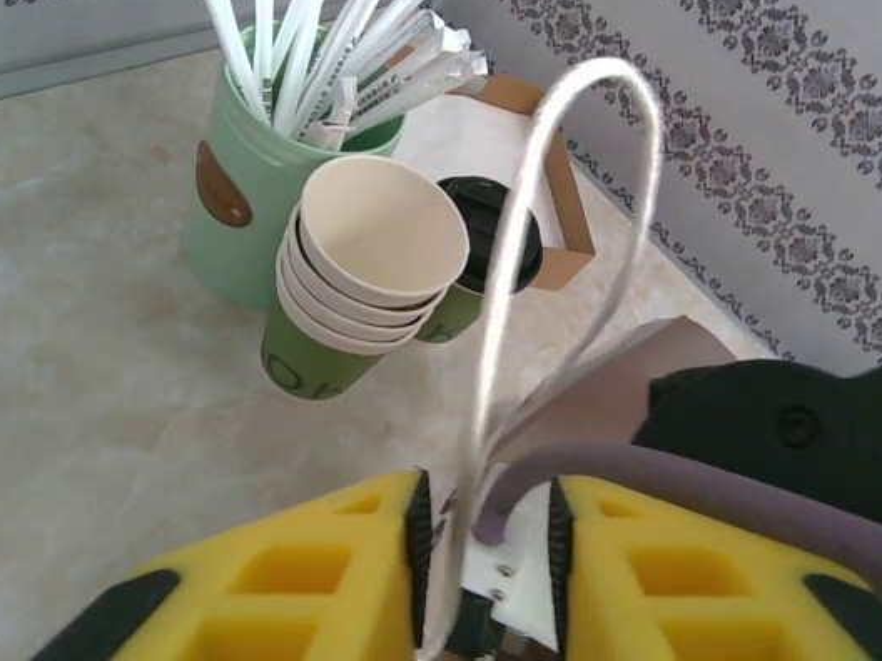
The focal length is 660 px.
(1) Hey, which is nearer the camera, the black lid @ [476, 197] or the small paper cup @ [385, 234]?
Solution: The small paper cup
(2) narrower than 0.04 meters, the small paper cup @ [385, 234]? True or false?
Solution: False
